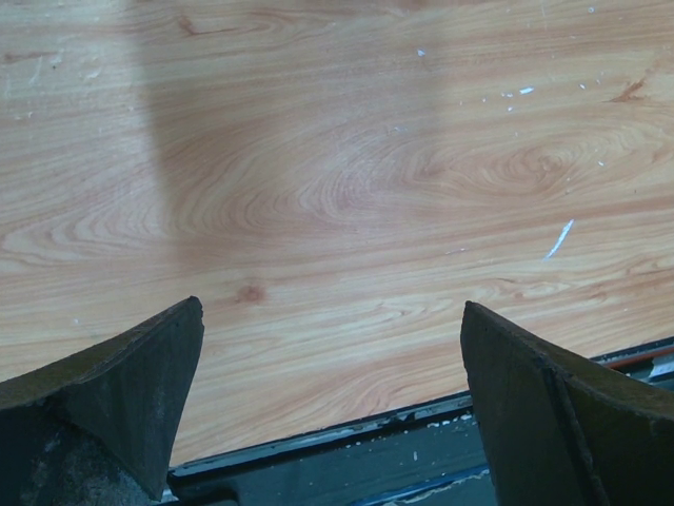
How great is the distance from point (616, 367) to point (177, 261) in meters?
0.359

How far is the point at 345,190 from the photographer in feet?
0.844

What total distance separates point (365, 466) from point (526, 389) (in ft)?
0.920

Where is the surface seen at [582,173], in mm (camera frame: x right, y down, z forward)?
(159, -51, 294)

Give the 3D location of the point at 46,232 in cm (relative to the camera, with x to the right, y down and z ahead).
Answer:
(-14.5, -1.0, 22.4)

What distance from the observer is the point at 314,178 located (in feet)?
0.820

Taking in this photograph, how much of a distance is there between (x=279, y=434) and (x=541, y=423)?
0.252 metres

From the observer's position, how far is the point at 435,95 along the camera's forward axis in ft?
0.819

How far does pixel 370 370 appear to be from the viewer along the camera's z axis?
311mm

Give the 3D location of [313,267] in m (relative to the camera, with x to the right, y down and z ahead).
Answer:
(-0.014, 0.008, 0.270)

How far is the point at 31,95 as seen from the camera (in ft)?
0.660

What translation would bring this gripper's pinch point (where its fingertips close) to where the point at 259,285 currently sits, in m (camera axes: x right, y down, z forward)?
(-0.043, 0.000, 0.116)

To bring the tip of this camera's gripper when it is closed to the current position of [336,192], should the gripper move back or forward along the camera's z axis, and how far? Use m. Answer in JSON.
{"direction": "forward", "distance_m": 0.107}

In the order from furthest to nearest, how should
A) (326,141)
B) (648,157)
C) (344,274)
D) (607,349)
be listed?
(607,349)
(648,157)
(344,274)
(326,141)

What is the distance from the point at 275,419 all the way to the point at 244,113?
0.650 ft

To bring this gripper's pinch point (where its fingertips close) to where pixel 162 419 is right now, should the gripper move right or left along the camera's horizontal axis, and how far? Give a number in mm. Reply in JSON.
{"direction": "left", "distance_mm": 41}

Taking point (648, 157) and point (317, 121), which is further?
point (648, 157)

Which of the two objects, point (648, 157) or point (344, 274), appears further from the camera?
point (648, 157)

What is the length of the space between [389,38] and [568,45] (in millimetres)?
108

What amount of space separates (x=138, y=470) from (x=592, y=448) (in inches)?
3.59

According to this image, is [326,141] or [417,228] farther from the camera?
[417,228]

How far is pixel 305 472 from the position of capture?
33.3 cm

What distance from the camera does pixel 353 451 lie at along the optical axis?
0.337 metres

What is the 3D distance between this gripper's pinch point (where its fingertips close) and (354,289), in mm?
135

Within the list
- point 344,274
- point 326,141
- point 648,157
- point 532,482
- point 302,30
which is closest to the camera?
point 532,482

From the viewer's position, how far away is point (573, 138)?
0.928 feet

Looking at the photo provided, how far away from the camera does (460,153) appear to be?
0.267 m
